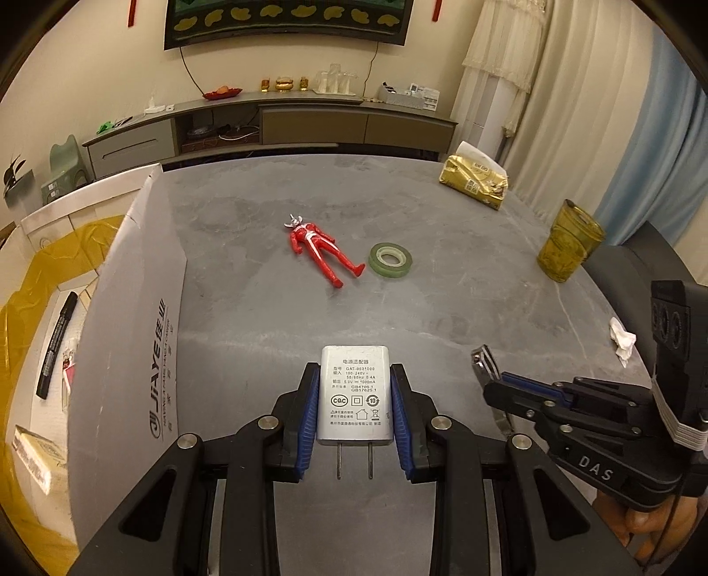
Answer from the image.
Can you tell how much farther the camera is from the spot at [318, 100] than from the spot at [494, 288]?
32.4 in
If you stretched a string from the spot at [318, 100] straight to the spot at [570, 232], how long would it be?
52.9 in
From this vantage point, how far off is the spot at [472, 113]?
50.9 in
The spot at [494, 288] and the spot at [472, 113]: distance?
64.0 in
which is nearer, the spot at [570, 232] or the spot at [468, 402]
The spot at [468, 402]
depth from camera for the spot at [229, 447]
2.7 in
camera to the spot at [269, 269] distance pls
10.7 in
